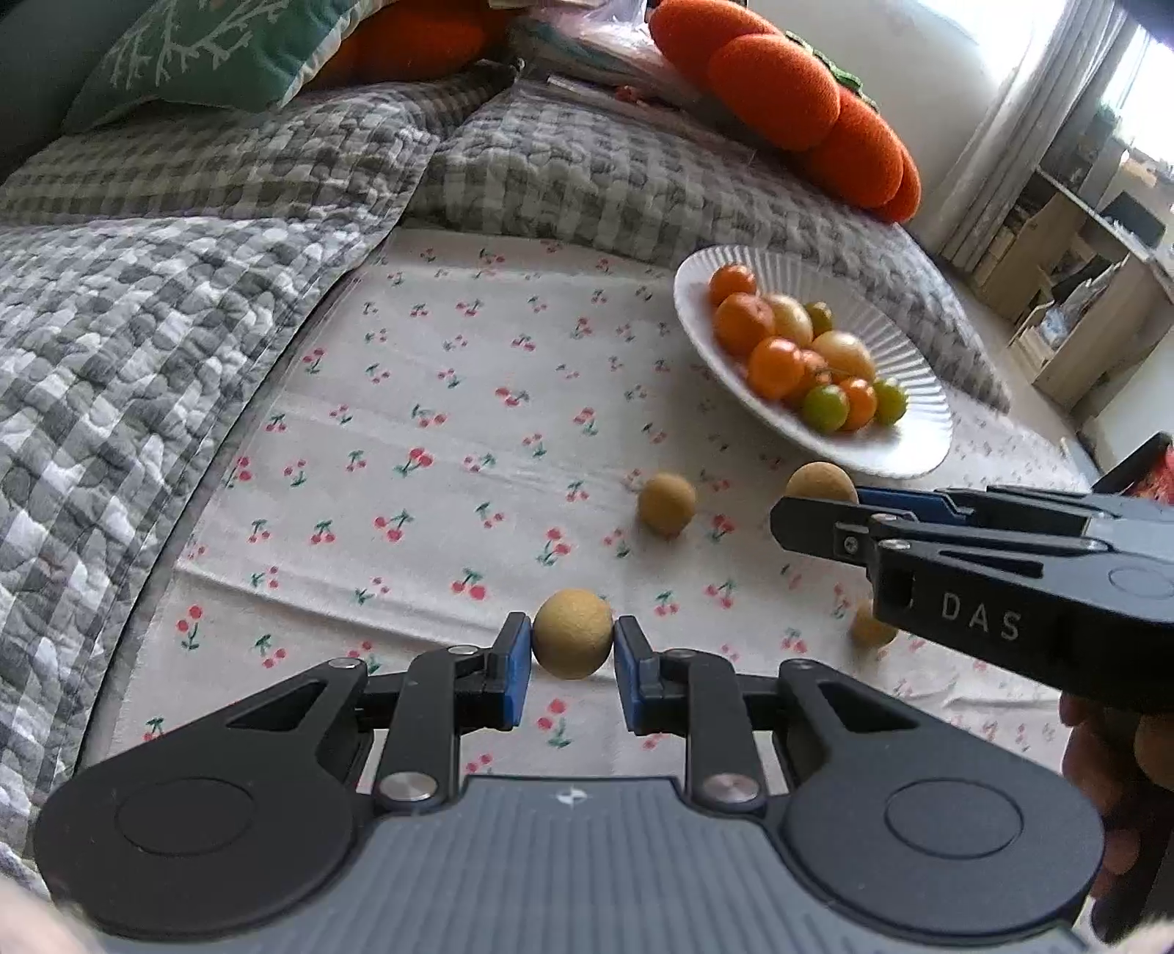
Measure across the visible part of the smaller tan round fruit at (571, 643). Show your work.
Actual span ~ 2.4 cm
Opposite edges: (570, 679), (573, 589)
Span in the image = sqrt((573 - 570)**2 + (679 - 589)**2) = 90 px
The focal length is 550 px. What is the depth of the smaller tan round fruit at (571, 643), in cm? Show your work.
Depth = focal length * actual span / span in the image = 550 * 2.4 / 90 = 14.7 cm
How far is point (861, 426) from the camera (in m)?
0.300
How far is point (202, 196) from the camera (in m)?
0.286
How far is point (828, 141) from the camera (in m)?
0.386
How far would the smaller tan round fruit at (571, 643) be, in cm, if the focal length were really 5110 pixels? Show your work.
Depth = focal length * actual span / span in the image = 5110 * 2.4 / 90 = 136.3 cm
